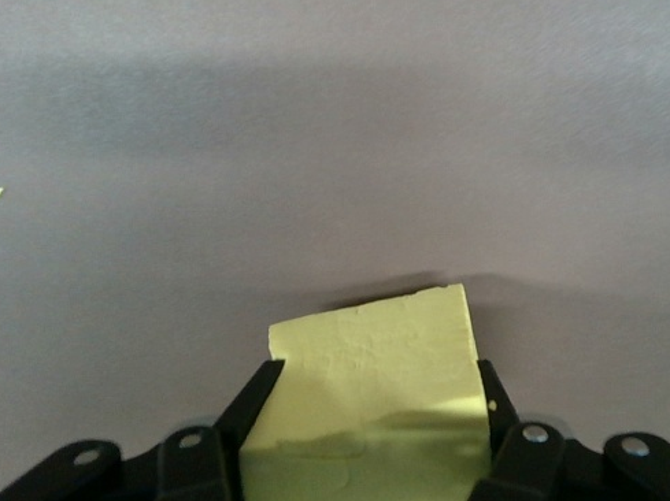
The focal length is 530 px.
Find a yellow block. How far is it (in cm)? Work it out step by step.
Pixel: (371, 425)
Endpoints: (264, 408), (484, 397)
Span in pixels = √((484 − 264)² + (408 − 397)²) = 220 px
Actual span ≈ 5.4 cm
Depth = focal length × actual span ÷ span in pixels = 530 × 5.4 ÷ 220 = 13.0 cm
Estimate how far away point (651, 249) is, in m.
0.180
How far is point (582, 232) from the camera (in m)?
0.180
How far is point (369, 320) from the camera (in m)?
0.158
